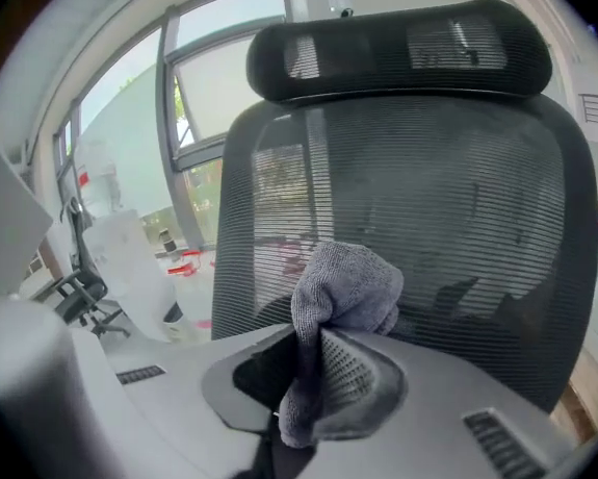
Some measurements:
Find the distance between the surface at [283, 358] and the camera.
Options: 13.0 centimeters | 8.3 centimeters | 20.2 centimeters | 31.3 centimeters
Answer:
8.3 centimeters
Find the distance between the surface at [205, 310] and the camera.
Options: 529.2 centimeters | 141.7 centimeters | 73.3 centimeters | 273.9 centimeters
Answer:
73.3 centimeters
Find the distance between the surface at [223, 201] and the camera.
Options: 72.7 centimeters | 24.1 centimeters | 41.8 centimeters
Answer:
24.1 centimeters
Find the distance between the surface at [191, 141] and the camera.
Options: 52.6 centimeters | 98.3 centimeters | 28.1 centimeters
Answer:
98.3 centimeters
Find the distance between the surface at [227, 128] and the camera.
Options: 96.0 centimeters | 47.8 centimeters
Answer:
96.0 centimeters
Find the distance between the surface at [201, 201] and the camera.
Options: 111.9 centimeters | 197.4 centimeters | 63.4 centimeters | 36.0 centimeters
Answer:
111.9 centimeters
